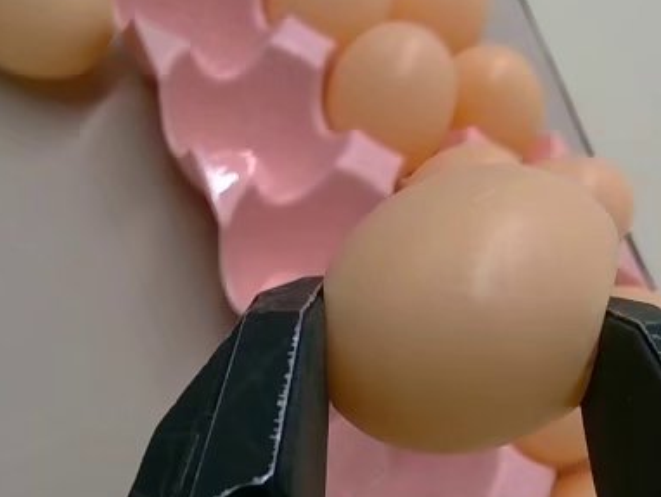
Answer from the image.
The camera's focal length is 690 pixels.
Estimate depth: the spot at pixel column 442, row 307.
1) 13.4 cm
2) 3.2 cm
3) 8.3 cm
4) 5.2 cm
3) 8.3 cm
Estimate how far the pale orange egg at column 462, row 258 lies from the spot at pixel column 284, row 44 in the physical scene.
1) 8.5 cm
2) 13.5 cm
2) 13.5 cm
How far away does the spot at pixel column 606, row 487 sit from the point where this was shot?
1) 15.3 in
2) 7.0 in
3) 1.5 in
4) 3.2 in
4) 3.2 in
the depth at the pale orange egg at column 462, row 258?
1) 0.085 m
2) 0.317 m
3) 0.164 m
1) 0.085 m
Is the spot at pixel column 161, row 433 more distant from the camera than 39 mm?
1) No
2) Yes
2) Yes
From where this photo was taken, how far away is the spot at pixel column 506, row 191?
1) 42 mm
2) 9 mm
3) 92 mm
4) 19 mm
3) 92 mm
